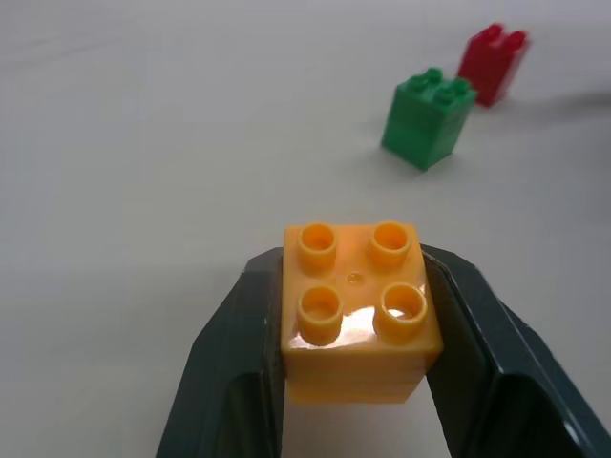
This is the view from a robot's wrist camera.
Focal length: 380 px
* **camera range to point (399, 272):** 8 cm
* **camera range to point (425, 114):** 18 cm
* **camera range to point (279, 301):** 8 cm
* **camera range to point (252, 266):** 8 cm
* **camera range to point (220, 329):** 6 cm
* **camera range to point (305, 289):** 7 cm
